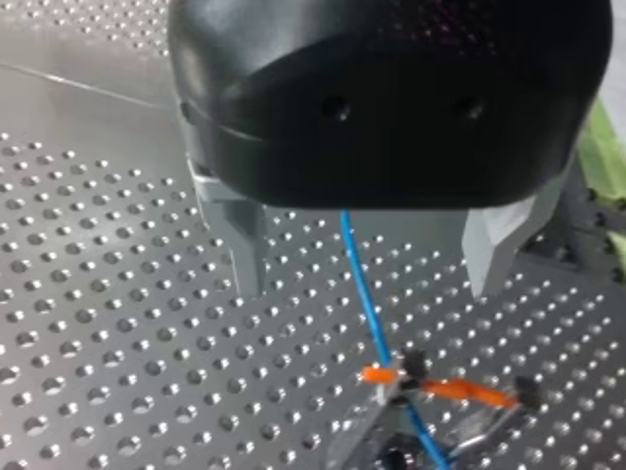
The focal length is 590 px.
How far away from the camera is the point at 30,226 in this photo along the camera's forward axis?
327 millimetres

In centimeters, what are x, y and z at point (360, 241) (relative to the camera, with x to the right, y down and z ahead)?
(3.1, 0.4, 38.4)

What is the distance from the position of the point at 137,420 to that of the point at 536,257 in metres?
0.29

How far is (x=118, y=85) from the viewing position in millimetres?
429

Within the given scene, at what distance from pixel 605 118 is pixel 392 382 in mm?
563

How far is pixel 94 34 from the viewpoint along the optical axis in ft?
1.52

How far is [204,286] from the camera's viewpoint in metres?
0.33

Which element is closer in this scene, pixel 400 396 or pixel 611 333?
pixel 400 396

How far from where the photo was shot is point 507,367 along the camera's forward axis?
0.34m

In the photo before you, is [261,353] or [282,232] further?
[282,232]

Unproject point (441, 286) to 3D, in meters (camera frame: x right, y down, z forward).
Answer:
(0.081, 0.033, 0.375)

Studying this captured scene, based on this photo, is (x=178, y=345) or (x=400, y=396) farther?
(x=178, y=345)

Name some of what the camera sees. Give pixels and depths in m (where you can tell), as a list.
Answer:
- blue cable [362, 294]
- orange-tabbed fork clip [415, 382]: 0.124 m

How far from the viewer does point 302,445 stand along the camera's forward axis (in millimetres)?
281

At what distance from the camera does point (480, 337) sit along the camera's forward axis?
1.163 feet

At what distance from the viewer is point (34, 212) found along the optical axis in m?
0.33

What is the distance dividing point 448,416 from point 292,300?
106 millimetres

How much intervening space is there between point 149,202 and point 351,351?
15.0 centimetres
